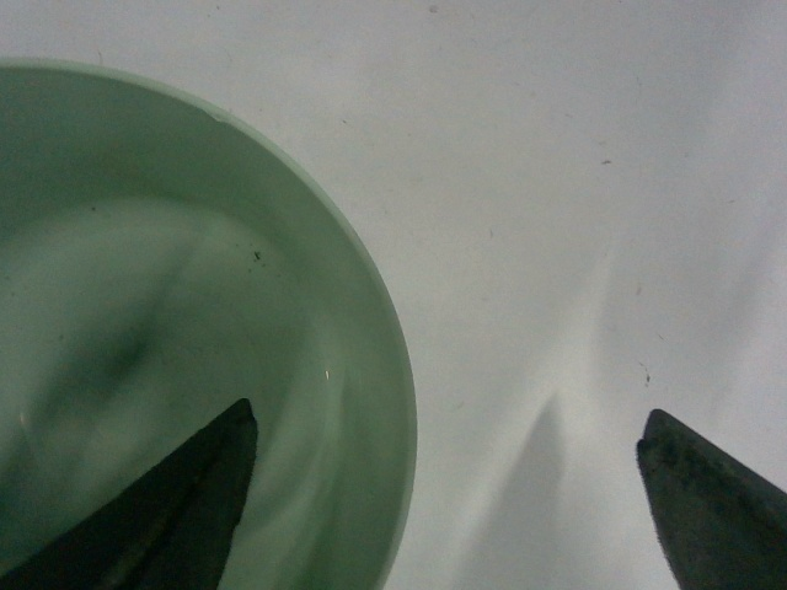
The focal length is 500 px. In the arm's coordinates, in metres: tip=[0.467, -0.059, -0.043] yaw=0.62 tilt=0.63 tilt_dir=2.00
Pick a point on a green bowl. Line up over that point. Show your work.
Green bowl: at (174, 309)
Going straight down, the gripper lands at: (423, 407)
Offset right in the picture ~ -0.061 m
Offset up in the picture ~ 0.024 m
Picture right, in the arm's axes = (cos(yaw), sin(yaw)) = (cos(0.62), sin(0.62)) = (0.814, 0.581)
Picture up, in the arm's axes = (-sin(yaw), cos(yaw)) = (-0.581, 0.814)
Move = offset right * picture right + offset up * picture up = -0.061 * (0.814, 0.581) + 0.024 * (-0.581, 0.814) = (-0.064, -0.016) m
Goal = tip + move = (0.467, -0.059) + (-0.064, -0.016) = (0.403, -0.075) m
Distance to move = sqrt((-0.064)**2 + (-0.016)**2) = 0.066 m
Already lined up (within 0.02 m)? 0.066 >= 0.02, so no
